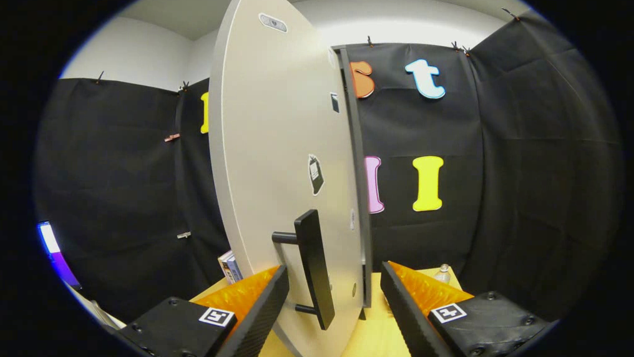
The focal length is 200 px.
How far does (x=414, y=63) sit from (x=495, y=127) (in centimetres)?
54.2

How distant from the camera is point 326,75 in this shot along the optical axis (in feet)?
1.013

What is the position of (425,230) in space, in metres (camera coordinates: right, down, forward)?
(0.536, 0.297, 0.888)

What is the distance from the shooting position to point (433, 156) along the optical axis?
0.834 m

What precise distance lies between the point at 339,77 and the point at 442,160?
708mm

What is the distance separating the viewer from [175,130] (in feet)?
3.558

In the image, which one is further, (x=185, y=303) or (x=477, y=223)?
(x=477, y=223)

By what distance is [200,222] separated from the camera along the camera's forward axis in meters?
1.106

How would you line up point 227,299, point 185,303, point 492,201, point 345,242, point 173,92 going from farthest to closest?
point 173,92
point 492,201
point 345,242
point 227,299
point 185,303

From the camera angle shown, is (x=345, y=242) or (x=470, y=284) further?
(x=470, y=284)

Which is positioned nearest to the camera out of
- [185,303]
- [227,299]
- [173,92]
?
[185,303]

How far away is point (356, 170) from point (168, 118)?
129.4cm

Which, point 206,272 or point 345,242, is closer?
point 345,242

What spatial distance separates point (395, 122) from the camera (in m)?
0.852

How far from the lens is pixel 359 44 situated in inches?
33.08

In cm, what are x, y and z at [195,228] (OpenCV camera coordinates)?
(-78.0, 35.7, 110.6)

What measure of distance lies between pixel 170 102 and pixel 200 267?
1281 mm

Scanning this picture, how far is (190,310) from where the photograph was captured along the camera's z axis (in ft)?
0.207

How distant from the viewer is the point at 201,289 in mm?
1027

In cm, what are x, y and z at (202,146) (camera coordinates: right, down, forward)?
(-67.7, -21.5, 106.2)

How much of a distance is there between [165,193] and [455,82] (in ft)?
5.736

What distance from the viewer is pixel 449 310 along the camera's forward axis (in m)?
0.059

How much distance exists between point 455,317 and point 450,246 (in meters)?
1.093
